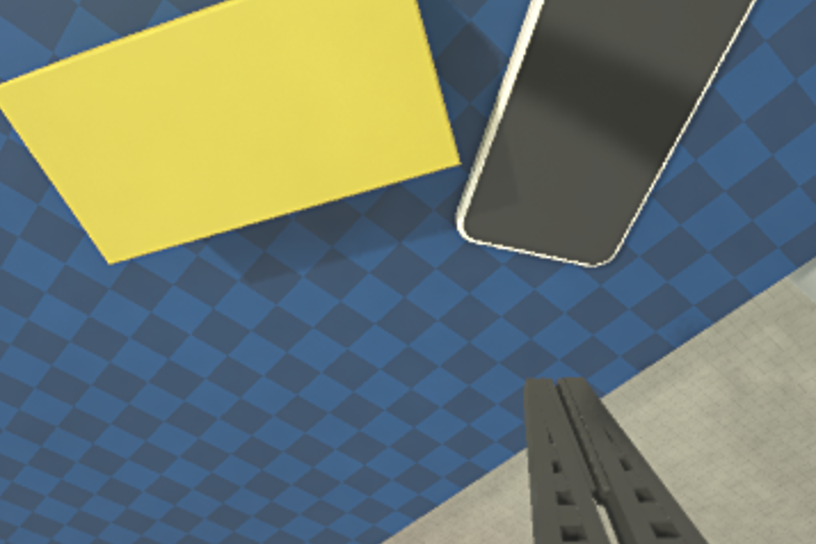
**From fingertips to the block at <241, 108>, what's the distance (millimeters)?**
109 mm

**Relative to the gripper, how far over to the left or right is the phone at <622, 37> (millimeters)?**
right by 47 mm

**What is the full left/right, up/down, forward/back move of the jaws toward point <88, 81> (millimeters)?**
left by 117 mm / up by 49 mm / forward by 67 mm

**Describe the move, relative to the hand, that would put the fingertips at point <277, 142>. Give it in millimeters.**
left by 66 mm / up by 30 mm / forward by 66 mm

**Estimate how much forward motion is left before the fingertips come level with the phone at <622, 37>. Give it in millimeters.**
100 mm

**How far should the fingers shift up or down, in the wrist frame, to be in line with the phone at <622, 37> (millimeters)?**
up by 53 mm

